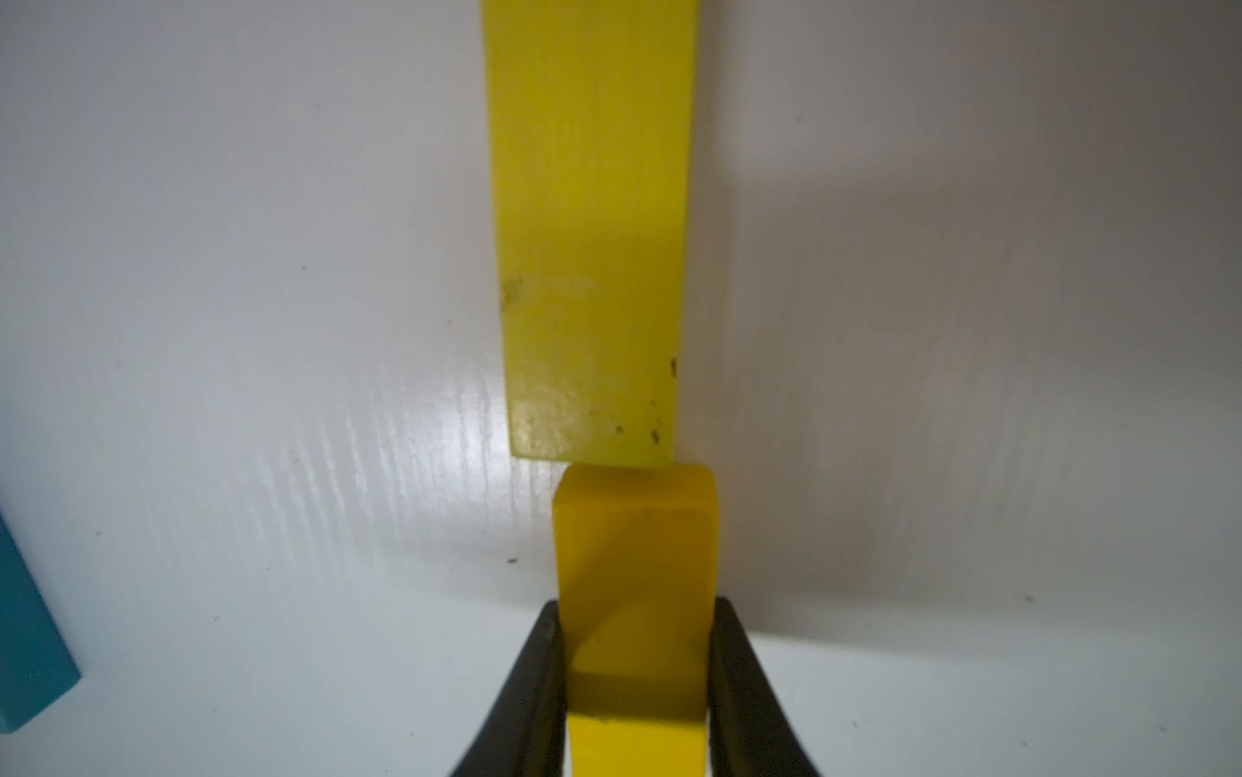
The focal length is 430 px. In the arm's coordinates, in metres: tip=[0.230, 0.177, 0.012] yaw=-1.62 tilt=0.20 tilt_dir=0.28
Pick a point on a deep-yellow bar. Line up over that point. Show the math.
Deep-yellow bar: at (634, 538)
Spot straight below the gripper: (633, 628)
Offset right in the picture ≈ 0.001 m
Offset up in the picture ≈ 0.029 m
Picture right, in the arm's axes = (cos(yaw), sin(yaw)) = (cos(-1.62), sin(-1.62)) = (-0.049, -0.999)
Picture up, in the arm's axes = (-sin(yaw), cos(yaw)) = (0.999, -0.049)
Move = offset right * picture right + offset up * picture up = 0.001 * (-0.049, -0.999) + 0.029 * (0.999, -0.049) = (0.029, -0.002) m
Goal = tip + move = (0.230, 0.177) + (0.029, -0.002) = (0.259, 0.175) m
Distance to move = sqrt(0.029^2 + (-0.002)^2) = 0.029 m
Lined up already (within 0.02 m)? 0.029 >= 0.02, so no
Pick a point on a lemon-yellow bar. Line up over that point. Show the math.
Lemon-yellow bar: at (592, 236)
Spot straight below the gripper: (633, 628)
Offset right in the picture ≈ -0.007 m
Offset up in the picture ≈ 0.077 m
Picture right, in the arm's axes = (cos(yaw), sin(yaw)) = (cos(-1.62), sin(-1.62)) = (-0.049, -0.999)
Picture up, in the arm's axes = (-sin(yaw), cos(yaw)) = (0.999, -0.049)
Move = offset right * picture right + offset up * picture up = -0.007 * (-0.049, -0.999) + 0.077 * (0.999, -0.049) = (0.077, 0.003) m
Goal = tip + move = (0.230, 0.177) + (0.077, 0.003) = (0.307, 0.180) m
Distance to move = sqrt(0.077^2 + 0.003^2) = 0.077 m
Lined up already (within 0.02 m)? 0.077 >= 0.02, so no
